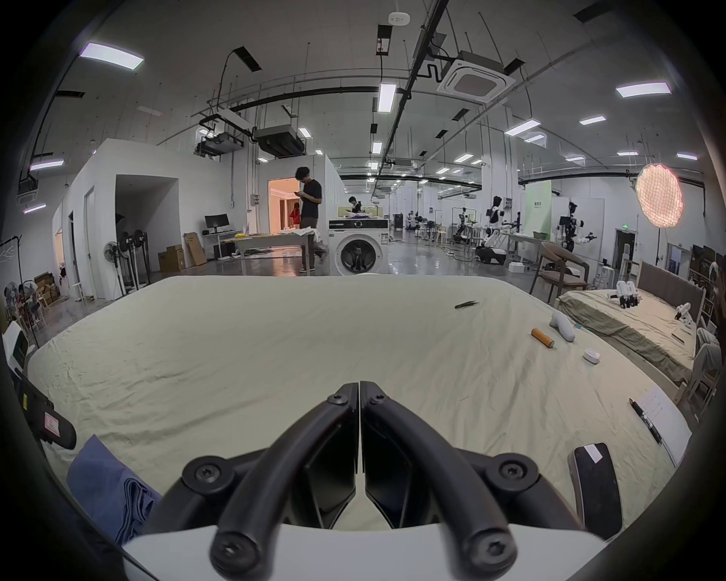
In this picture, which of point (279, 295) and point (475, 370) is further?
point (279, 295)

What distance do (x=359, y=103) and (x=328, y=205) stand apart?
4.04m

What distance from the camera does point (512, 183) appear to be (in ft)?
17.64

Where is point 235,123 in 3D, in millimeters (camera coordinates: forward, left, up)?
(3366, 2939, 3870)

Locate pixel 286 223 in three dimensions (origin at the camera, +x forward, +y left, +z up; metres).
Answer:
(7.026, 2.702, 2.380)

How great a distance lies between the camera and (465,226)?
6.83 meters

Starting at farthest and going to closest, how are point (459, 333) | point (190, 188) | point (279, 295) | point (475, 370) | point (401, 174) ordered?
point (401, 174) > point (190, 188) > point (279, 295) > point (459, 333) > point (475, 370)

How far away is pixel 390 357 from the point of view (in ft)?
1.33

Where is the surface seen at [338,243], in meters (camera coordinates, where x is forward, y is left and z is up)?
(2.070, 0.238, 0.464)

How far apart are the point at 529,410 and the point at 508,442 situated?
3.15 inches

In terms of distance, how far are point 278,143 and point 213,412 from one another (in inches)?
262.37

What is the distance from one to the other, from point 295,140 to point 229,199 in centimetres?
277.2

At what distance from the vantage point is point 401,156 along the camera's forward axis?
7.43 m

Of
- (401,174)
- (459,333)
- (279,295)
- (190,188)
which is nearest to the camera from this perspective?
(459,333)

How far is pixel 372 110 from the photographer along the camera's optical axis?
239.89 inches

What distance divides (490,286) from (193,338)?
109.4 cm

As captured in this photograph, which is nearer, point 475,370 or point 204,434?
point 204,434

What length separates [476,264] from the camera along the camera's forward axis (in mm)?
4326

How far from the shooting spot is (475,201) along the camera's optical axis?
710.1 cm

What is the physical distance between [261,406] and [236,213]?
23.671ft

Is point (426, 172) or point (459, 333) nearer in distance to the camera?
point (459, 333)

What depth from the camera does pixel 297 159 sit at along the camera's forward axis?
601.3 cm

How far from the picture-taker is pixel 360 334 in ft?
1.60
